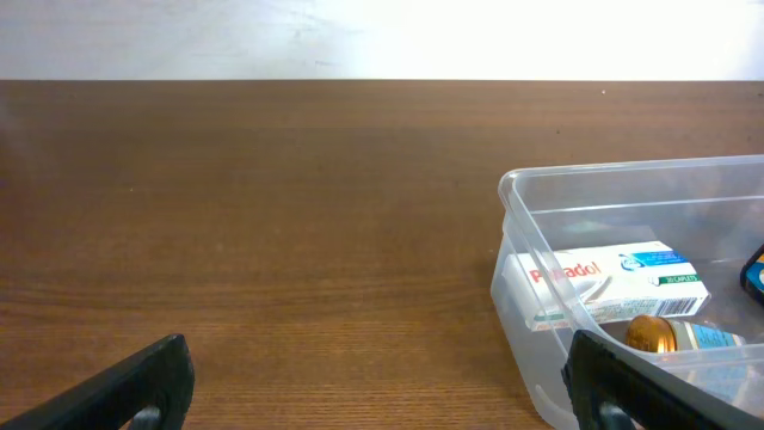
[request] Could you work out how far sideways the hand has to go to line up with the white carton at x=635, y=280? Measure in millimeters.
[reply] 168 millimeters right, roughly.
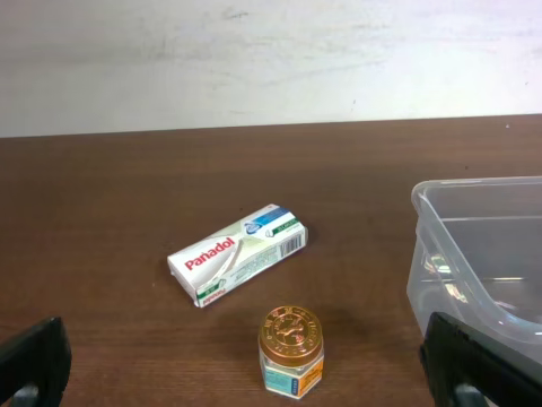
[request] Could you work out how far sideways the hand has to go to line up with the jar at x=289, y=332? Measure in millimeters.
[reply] 25 millimeters right, roughly.
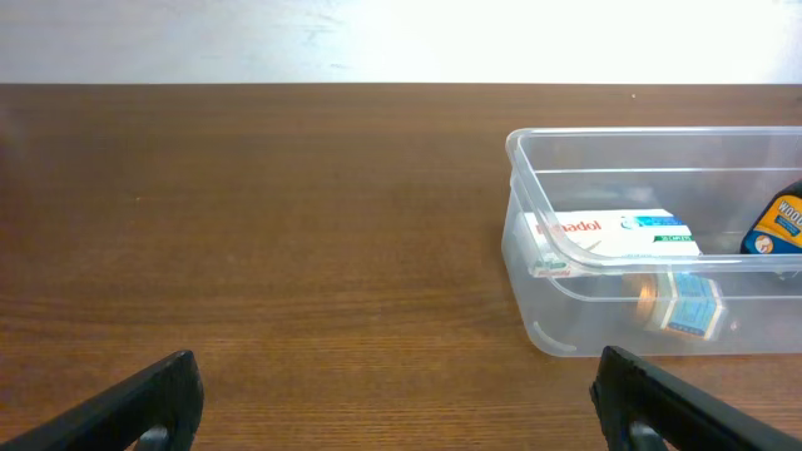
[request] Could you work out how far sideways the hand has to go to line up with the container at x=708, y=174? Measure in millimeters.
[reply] 236 millimeters right, roughly.
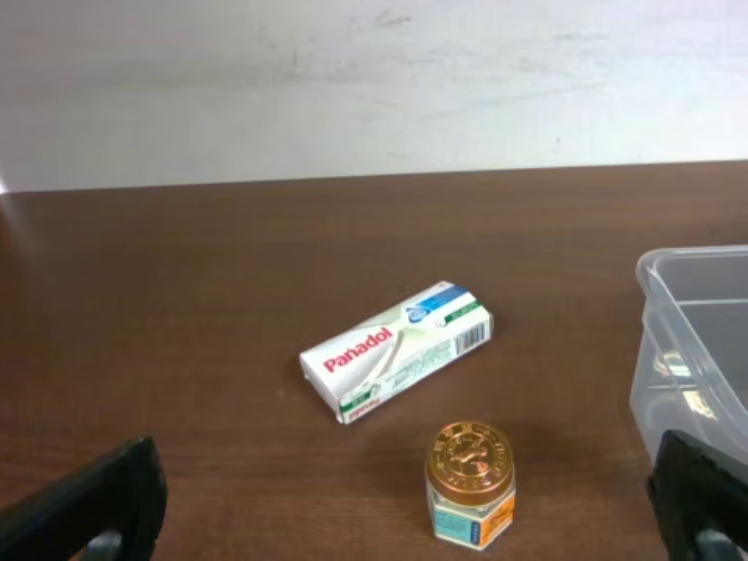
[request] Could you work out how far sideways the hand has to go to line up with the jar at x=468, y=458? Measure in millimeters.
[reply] 25 millimeters right, roughly.
